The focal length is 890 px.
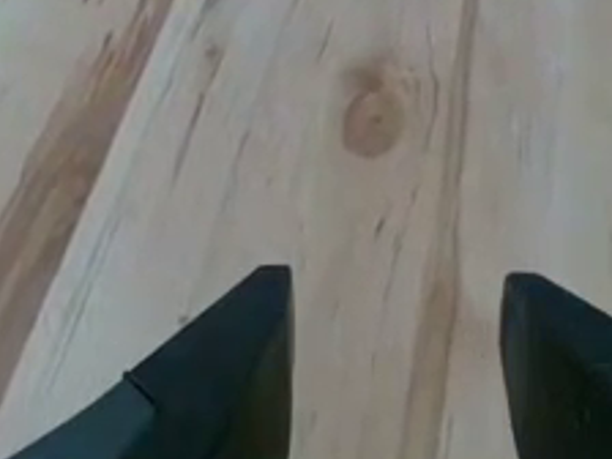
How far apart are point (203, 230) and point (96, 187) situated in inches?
1.10

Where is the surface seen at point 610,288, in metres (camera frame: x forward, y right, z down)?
(0.260, 0.090, 0.017)

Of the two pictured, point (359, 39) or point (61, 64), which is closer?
point (61, 64)

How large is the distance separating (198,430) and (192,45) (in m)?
0.193

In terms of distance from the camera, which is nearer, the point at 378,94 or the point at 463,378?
the point at 463,378

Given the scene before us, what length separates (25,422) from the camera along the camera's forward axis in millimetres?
186

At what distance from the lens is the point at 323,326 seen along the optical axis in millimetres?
221

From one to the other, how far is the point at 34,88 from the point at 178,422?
0.567 feet

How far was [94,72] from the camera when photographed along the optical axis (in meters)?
0.231

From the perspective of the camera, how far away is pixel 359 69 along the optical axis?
264 millimetres

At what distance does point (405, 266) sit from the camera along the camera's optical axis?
23.8cm

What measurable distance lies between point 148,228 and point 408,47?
109 millimetres

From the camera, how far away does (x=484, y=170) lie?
0.264 m

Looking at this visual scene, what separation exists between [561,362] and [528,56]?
226 mm

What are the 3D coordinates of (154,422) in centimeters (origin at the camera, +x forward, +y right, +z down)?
(6.8, -1.1, 1.4)

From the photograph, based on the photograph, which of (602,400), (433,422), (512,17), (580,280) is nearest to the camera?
(602,400)

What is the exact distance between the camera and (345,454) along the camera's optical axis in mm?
207

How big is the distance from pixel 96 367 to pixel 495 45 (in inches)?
6.73

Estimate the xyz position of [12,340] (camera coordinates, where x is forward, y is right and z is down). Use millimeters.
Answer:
(193, -63, 23)

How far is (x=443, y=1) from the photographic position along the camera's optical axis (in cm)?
29.3

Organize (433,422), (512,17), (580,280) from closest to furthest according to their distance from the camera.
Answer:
1. (433,422)
2. (580,280)
3. (512,17)

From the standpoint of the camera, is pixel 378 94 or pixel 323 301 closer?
pixel 323 301

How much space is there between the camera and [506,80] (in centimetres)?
28.6
